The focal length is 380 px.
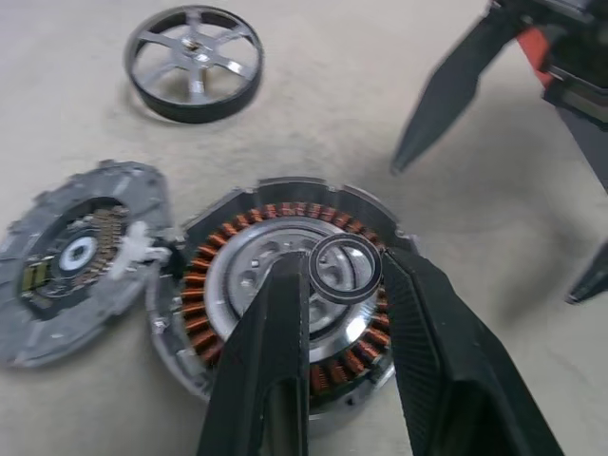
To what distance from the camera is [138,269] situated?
13.2 cm

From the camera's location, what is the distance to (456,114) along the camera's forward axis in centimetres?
14.8

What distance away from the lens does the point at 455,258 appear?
16.8 centimetres

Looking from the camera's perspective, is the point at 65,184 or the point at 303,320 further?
the point at 65,184

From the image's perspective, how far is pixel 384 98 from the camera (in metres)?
0.241

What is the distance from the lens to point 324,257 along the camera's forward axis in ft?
0.421

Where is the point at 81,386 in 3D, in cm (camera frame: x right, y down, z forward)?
(-7.9, 5.7, 13.1)

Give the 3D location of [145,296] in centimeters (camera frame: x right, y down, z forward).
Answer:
(-6.4, 2.8, 15.1)

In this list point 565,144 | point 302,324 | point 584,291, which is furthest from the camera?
point 565,144

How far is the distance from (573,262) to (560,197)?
1.59 inches

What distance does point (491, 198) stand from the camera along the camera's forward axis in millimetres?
189

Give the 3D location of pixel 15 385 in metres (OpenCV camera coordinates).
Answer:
(-0.103, 0.057, 0.132)

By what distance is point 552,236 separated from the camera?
0.175m

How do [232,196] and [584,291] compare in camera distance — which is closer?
[584,291]

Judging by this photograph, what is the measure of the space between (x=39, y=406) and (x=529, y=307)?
18.8 centimetres

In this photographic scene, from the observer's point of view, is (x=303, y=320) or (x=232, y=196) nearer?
(x=303, y=320)

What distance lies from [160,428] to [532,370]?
134 mm

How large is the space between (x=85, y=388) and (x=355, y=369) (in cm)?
9.6

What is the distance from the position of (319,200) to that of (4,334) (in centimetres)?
12.8

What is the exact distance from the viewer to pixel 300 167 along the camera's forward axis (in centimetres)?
20.4

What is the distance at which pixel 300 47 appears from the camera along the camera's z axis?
0.280 m

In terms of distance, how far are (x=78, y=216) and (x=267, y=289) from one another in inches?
5.11

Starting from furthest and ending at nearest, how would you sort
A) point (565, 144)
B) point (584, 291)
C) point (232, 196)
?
point (565, 144), point (232, 196), point (584, 291)
